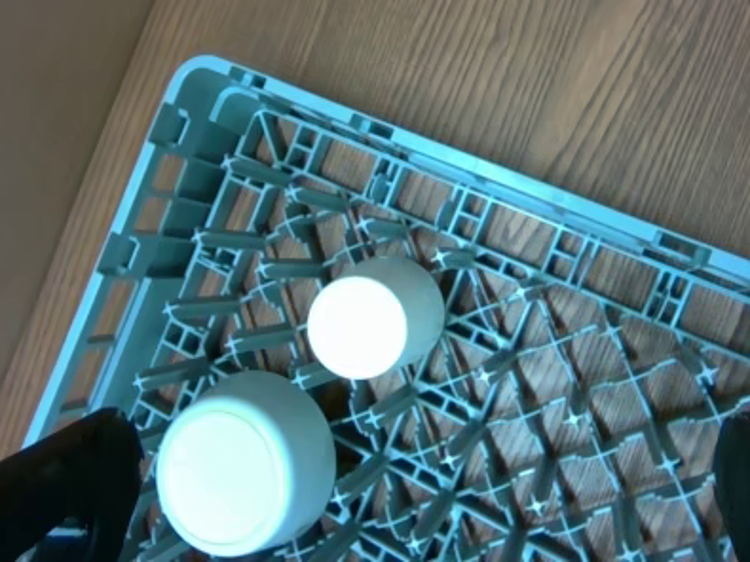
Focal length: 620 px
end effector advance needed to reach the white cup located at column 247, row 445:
0.216 m.
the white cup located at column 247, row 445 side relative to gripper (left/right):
Left.
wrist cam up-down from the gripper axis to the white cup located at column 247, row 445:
Down 0.216 m.
